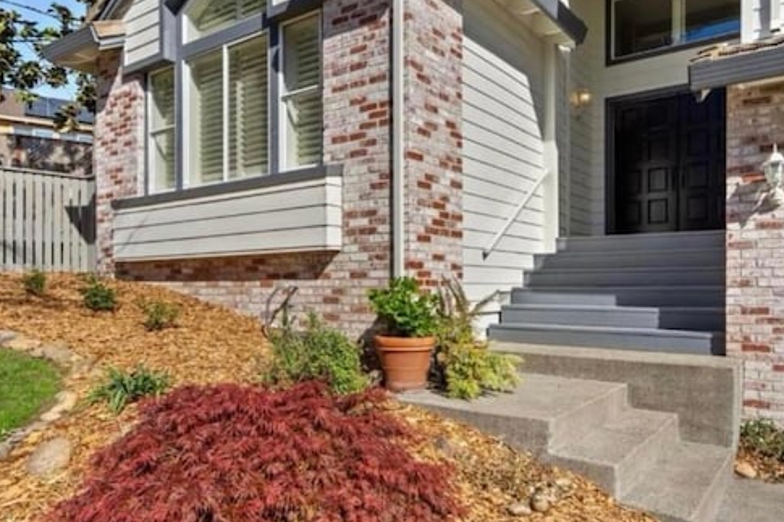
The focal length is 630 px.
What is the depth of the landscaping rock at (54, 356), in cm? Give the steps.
Edge pixels: (37, 348), (74, 363)
Actual span ≈ 30.3 cm
Span in the image = √((74 − 37)² + (363 − 348)²) = 40 px
Distance = focal length × actual span ÷ span in the image = 630 × 30.3 ÷ 40 = 477.2 cm
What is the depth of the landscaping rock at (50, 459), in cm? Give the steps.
Edge pixels: (30, 473), (71, 442)
Actual span ≈ 29.1 cm
Span in the image = √((71 − 30)² + (473 − 442)²) = 51 px
Distance = focal length × actual span ÷ span in the image = 630 × 29.1 ÷ 51 = 359.5 cm
